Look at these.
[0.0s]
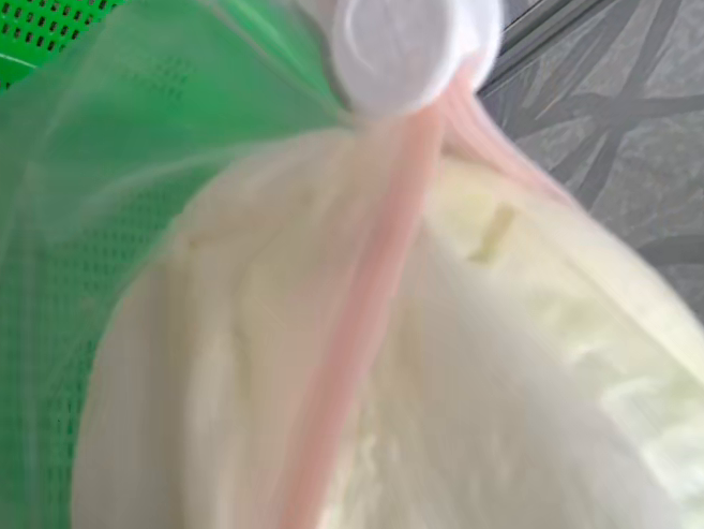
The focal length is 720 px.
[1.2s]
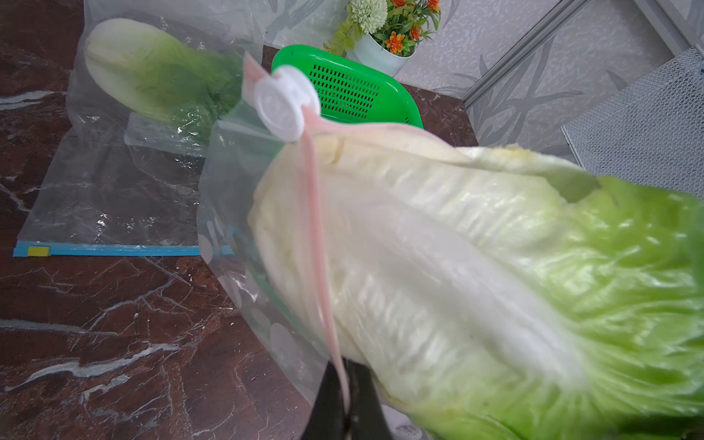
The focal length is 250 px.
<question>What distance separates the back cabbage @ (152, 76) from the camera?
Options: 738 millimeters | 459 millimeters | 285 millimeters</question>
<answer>285 millimeters</answer>
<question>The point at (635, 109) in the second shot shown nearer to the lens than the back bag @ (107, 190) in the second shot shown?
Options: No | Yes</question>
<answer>No</answer>
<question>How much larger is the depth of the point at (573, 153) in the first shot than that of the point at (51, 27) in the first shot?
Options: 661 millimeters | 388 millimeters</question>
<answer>388 millimeters</answer>
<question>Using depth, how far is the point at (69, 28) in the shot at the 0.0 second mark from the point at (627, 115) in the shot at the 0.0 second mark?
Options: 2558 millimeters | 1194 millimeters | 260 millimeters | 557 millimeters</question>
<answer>557 millimeters</answer>
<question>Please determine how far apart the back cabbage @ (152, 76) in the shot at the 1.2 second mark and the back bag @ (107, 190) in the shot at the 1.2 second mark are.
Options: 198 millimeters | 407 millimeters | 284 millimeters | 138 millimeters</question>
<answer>138 millimeters</answer>
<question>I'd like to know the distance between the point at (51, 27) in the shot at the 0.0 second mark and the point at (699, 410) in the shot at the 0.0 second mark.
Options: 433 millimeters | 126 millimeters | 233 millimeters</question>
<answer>433 millimeters</answer>
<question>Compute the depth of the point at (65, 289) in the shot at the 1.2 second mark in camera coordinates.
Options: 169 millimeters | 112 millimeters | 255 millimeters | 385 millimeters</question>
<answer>255 millimeters</answer>
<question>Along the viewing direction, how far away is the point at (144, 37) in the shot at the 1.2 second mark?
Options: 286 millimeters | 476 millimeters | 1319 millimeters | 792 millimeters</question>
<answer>286 millimeters</answer>
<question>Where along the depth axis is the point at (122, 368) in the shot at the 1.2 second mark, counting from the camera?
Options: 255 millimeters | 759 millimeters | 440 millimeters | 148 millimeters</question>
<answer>255 millimeters</answer>
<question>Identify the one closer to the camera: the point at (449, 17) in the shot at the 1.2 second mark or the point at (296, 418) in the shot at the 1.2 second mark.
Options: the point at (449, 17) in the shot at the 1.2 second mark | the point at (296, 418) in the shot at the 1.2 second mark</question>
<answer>the point at (296, 418) in the shot at the 1.2 second mark</answer>
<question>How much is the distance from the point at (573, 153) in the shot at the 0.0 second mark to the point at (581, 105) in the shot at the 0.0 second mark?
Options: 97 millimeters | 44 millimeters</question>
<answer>44 millimeters</answer>
